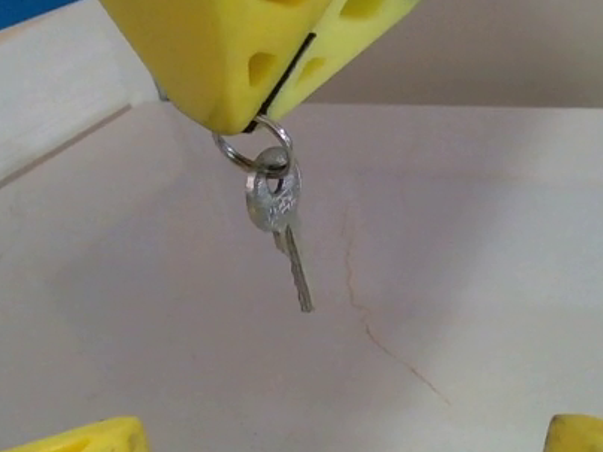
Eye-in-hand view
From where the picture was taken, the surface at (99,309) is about thirty-eight centimetres away.
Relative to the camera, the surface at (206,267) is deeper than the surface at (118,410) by nine centimetres.
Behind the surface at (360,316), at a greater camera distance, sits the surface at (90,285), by nine centimetres.
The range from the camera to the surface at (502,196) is thirty-nine centimetres.
